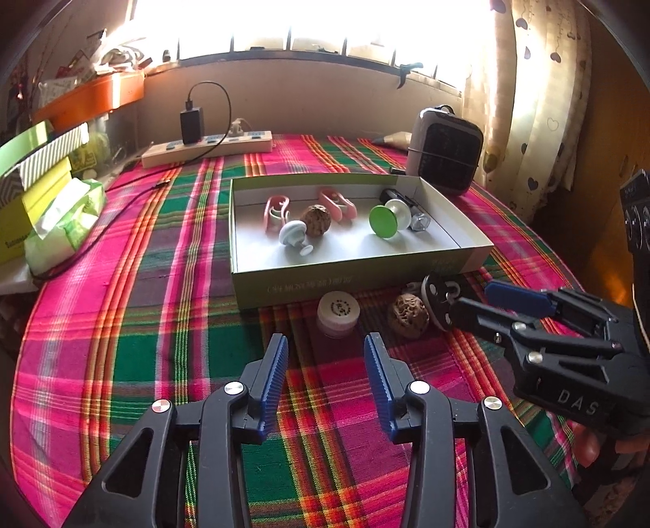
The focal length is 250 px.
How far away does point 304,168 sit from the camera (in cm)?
35.1

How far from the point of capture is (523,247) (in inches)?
11.60

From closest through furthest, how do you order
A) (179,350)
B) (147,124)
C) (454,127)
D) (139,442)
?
(139,442), (179,350), (454,127), (147,124)

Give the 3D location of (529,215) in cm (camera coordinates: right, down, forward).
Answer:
(81.5, -24.1, 72.7)

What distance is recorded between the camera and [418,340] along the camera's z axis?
6.61 inches

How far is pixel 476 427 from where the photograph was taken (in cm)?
5.9

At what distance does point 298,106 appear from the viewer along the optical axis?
0.518 m

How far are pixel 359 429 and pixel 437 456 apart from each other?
0.280ft

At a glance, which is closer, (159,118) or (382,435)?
(382,435)

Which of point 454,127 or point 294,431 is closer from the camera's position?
point 294,431

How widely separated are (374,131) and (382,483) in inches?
28.66

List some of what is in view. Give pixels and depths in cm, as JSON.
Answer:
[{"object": "pot", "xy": [337, 313], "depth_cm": 15.4}, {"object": "box", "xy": [357, 280], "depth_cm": 17.9}, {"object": "plaid tablecloth", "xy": [134, 284], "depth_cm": 16.9}]

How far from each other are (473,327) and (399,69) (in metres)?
0.691

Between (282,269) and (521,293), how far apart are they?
16.5cm

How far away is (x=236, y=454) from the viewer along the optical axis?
0.174 ft

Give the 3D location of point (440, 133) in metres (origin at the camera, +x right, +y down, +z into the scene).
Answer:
(0.168, -0.208, 0.294)

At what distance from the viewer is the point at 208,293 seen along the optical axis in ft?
0.571

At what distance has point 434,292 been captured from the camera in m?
0.171
